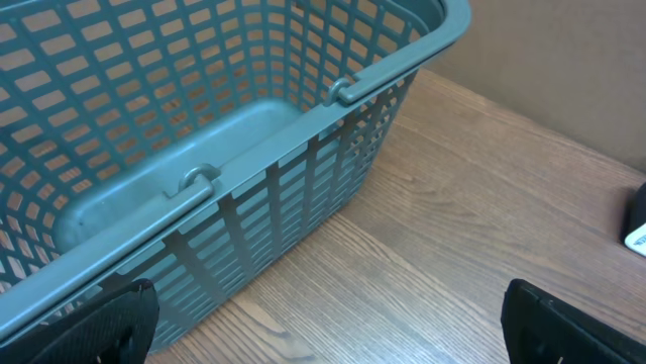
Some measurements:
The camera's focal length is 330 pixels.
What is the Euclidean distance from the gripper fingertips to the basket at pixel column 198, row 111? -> approx. 0.427 m
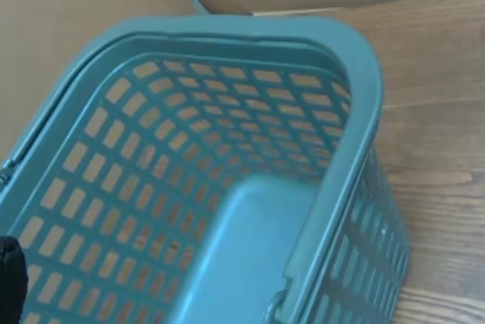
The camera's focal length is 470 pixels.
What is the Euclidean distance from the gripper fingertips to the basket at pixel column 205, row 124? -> approx. 0.409 m
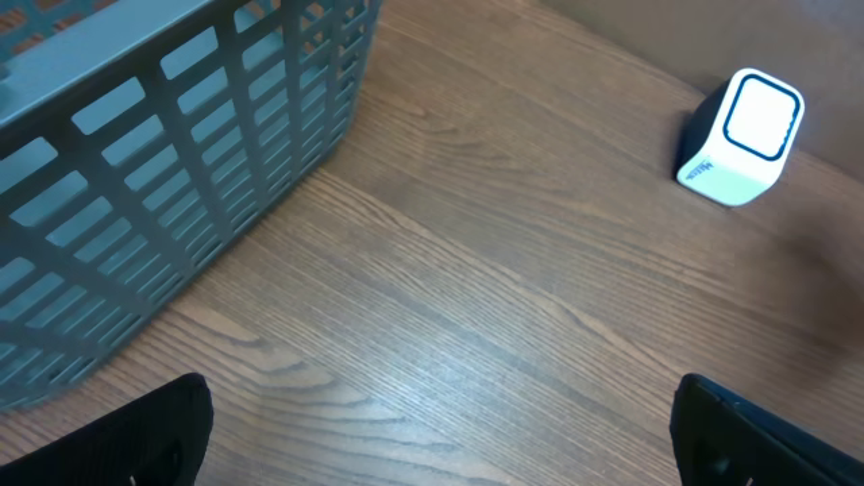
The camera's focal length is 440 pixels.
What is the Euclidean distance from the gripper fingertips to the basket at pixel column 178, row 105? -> approx. 0.167 m
